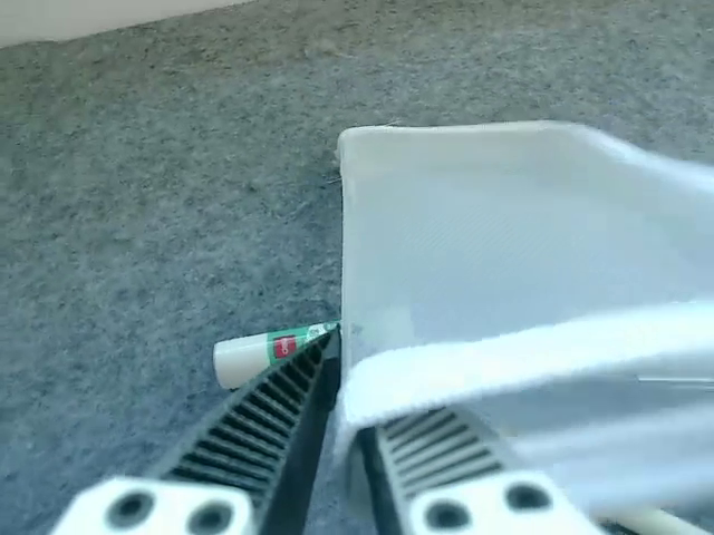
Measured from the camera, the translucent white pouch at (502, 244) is 0.232 meters away.
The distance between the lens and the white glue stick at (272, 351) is 0.212 meters.
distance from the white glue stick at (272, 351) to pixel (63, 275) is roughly 0.123 meters
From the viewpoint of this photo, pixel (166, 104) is 0.339 meters away.
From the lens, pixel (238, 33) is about 0.393 meters away.
